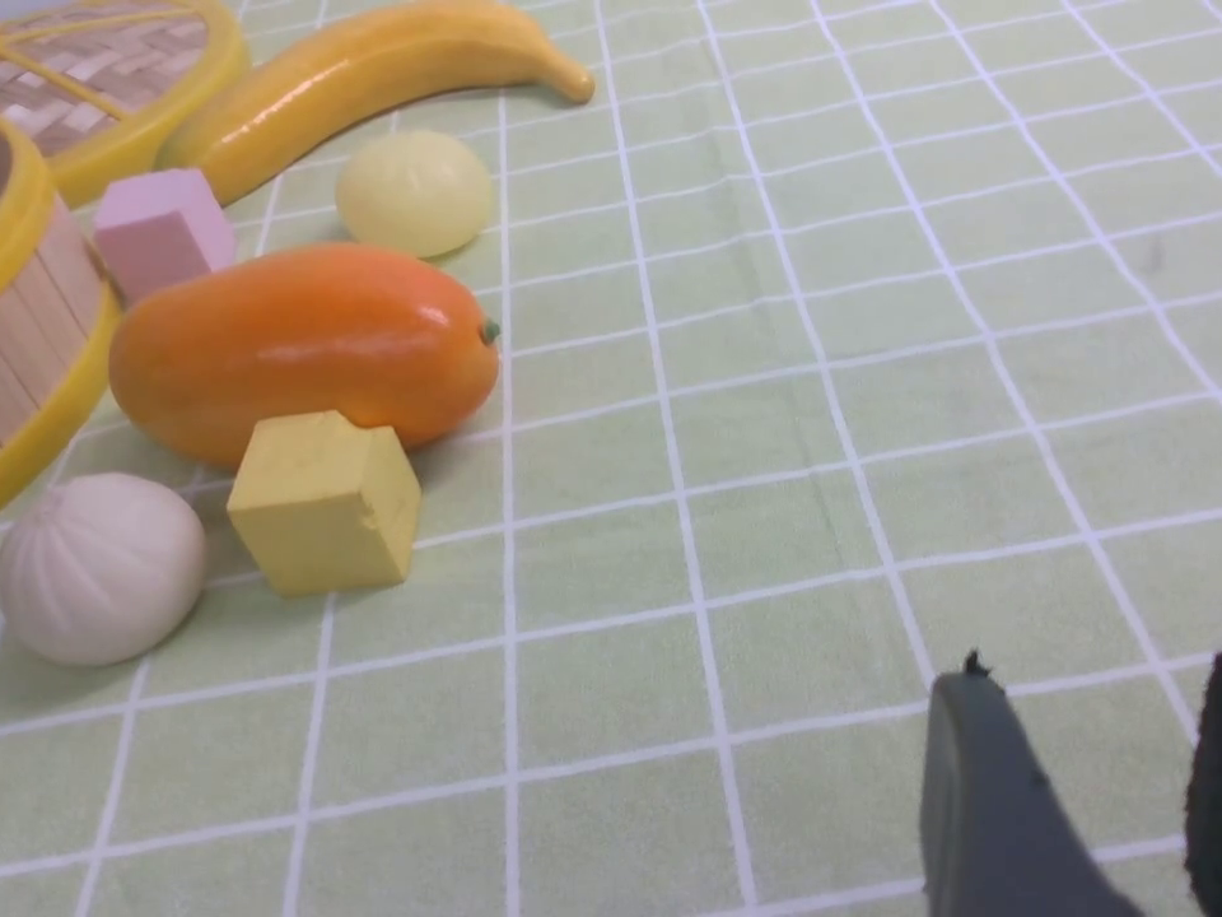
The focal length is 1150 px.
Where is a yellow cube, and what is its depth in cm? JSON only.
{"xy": [327, 488], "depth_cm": 30.1}
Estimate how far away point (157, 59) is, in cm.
54.3
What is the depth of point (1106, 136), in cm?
40.9
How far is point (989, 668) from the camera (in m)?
0.269
